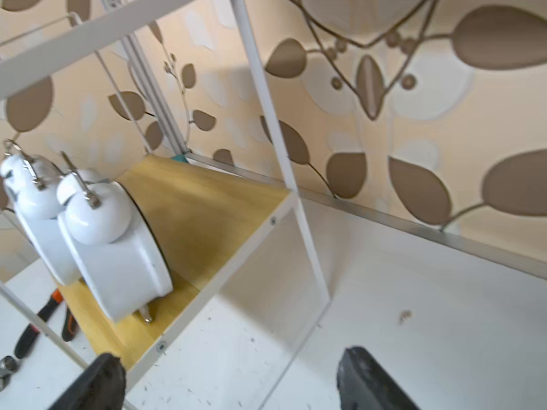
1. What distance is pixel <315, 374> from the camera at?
The camera is 0.324 metres from pixel <315, 374>.
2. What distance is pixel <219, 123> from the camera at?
The camera is 0.647 metres from pixel <219, 123>.
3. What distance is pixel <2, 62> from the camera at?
The camera is 0.111 metres from pixel <2, 62>.
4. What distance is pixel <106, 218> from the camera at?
The camera is 0.169 metres from pixel <106, 218>.
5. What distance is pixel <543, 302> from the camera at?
The camera is 0.329 metres from pixel <543, 302>.
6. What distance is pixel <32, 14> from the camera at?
The camera is 0.561 metres from pixel <32, 14>.
